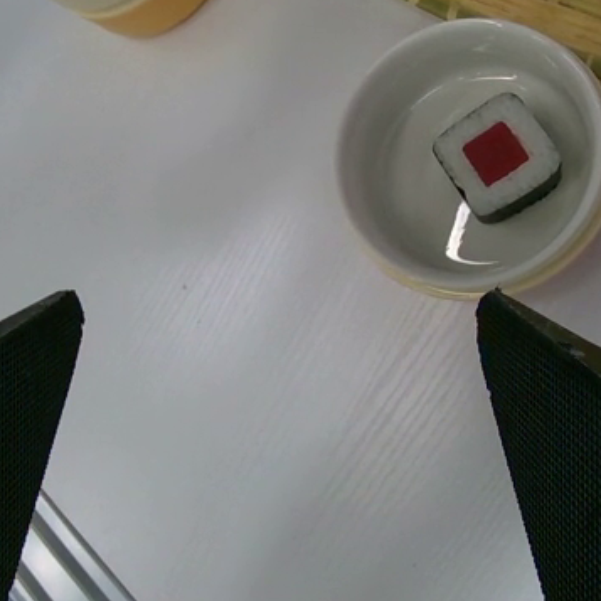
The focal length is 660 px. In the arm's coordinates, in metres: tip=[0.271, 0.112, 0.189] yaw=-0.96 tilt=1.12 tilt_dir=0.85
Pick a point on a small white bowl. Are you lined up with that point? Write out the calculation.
Small white bowl: pixel (404, 207)
Where the gripper would land if lowered vertically: (440, 323)
Error right in the image ≈ -0.012 m
Error up in the image ≈ 0.053 m
Image right, in the arm's axes = (cos(yaw), sin(yaw)) = (cos(-0.96), sin(-0.96)) = (0.574, -0.819)
Image up, in the arm's axes = (-sin(yaw), cos(yaw)) = (0.819, 0.574)
Move = error right * image right + error up * image up = -0.012 * (0.574, -0.819) + 0.053 * (0.819, 0.574) = (0.037, 0.040) m
Target = tip + move = (0.271, 0.112) + (0.037, 0.040) = (0.308, 0.152) m
Distance to move = sqrt(0.037^2 + 0.040^2) = 0.054 m
Lined up (within 0.02 m)? 0.054 >= 0.02, so no
